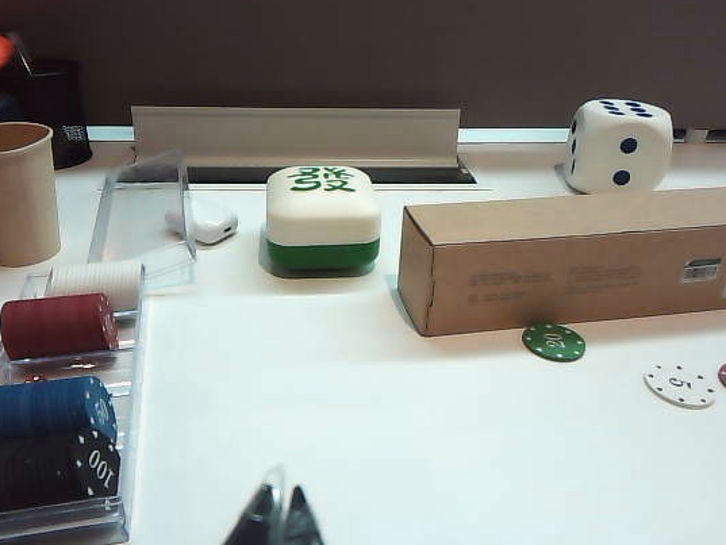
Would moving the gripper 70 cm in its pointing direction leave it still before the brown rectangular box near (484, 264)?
no
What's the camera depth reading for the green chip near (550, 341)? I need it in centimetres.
39.6
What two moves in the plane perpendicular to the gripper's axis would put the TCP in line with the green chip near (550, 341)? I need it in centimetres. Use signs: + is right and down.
(14.3, 15.6)
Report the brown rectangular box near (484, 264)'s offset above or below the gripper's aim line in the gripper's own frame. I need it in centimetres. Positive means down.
10.6
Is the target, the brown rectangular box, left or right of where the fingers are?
right
